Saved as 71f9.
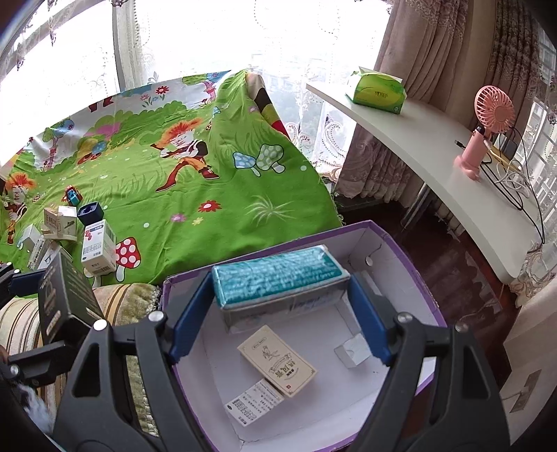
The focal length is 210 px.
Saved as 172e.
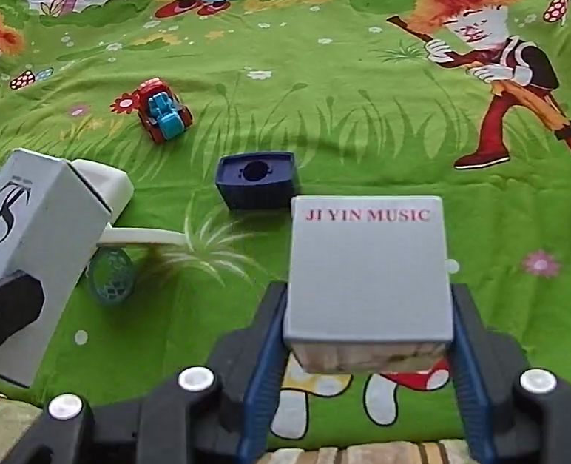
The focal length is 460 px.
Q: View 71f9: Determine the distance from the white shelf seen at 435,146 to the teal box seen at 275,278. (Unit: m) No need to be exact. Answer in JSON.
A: {"estimate_m": 0.44}
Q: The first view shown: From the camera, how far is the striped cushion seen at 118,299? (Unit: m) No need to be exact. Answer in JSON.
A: {"estimate_m": 0.17}
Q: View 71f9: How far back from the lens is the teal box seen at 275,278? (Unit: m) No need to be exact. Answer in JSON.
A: {"estimate_m": 0.10}
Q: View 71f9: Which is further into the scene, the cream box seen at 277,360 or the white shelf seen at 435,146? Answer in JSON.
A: {"estimate": "white shelf"}
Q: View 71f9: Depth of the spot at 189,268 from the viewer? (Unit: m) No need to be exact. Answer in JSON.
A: {"estimate_m": 0.24}
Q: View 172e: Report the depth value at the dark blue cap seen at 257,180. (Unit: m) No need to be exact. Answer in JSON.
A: {"estimate_m": 0.29}
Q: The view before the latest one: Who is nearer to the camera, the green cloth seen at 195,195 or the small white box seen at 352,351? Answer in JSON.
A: {"estimate": "small white box"}
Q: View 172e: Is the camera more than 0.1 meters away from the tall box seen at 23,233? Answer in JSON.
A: {"estimate": true}
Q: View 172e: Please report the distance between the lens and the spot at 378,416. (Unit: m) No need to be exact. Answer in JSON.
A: {"estimate_m": 0.21}
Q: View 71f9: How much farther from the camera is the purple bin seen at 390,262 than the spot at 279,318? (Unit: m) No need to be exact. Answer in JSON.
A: {"estimate_m": 0.18}
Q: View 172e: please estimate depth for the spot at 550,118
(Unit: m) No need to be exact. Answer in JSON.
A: {"estimate_m": 0.30}
